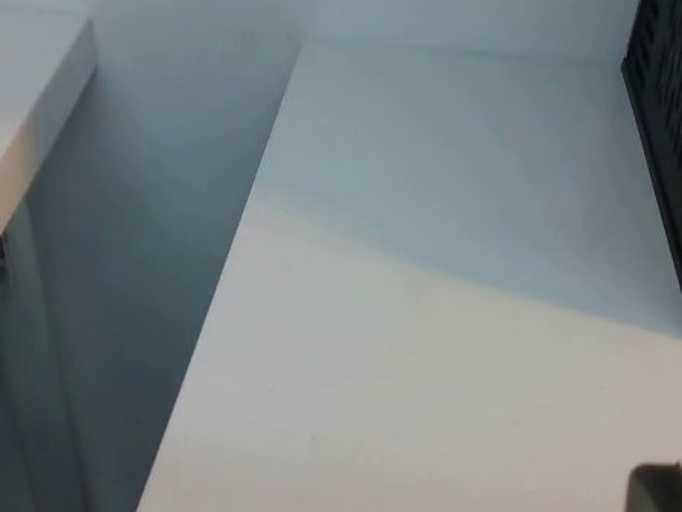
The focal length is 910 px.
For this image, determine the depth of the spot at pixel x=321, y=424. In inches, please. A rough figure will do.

13 in.

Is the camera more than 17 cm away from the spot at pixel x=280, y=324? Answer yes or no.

Yes.

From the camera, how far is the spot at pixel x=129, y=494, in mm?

869 mm.

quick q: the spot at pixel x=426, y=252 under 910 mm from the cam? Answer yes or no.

Yes.

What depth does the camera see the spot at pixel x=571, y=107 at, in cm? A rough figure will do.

54 cm.

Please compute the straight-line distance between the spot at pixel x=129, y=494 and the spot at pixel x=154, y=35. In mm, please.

464 mm.

